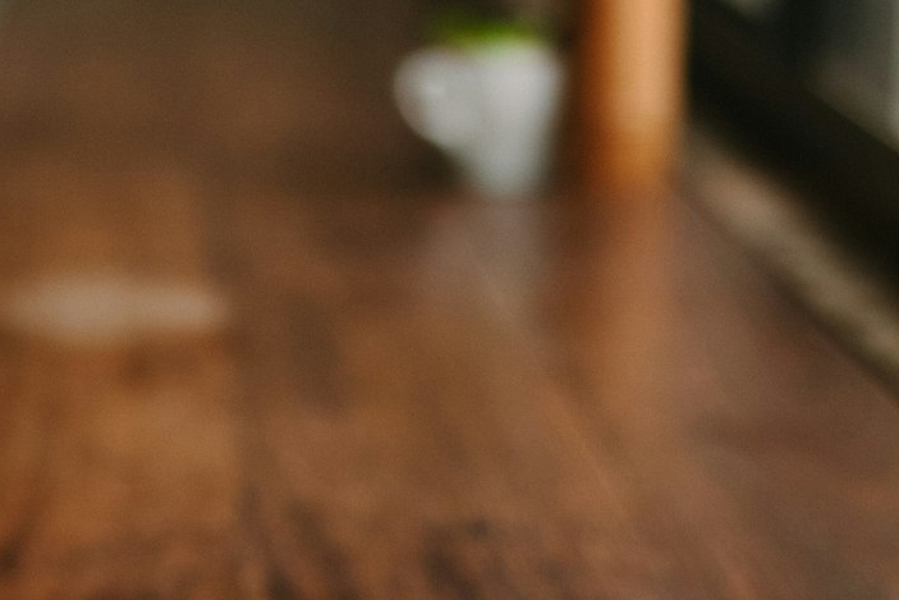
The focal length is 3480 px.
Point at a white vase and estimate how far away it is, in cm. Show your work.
Pixel: (487, 110)
Edge pixels: (403, 60), (553, 149)
Span in the image = √((553 − 403)² + (149 − 60)²) = 174 px
True span ≈ 9.8 cm
Depth = focal length × true span ÷ span in the image = 3480 × 9.8 ÷ 174 = 196.0 cm
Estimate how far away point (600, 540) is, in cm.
121.3
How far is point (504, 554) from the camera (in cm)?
119.9
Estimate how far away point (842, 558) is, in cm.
117.7
